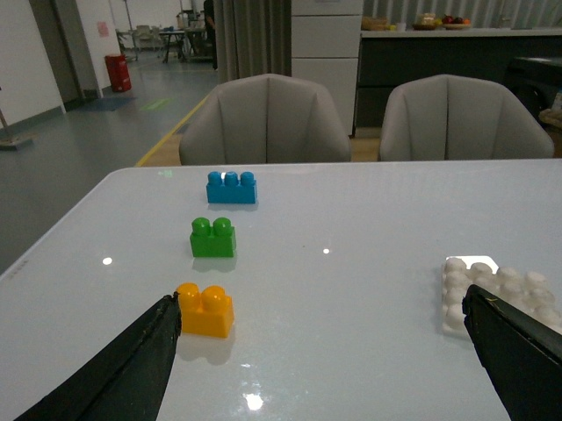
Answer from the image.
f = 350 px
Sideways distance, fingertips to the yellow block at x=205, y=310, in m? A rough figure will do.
left: 0.09
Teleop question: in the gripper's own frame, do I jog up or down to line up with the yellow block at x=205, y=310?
down
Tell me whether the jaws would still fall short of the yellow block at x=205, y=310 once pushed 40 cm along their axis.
No
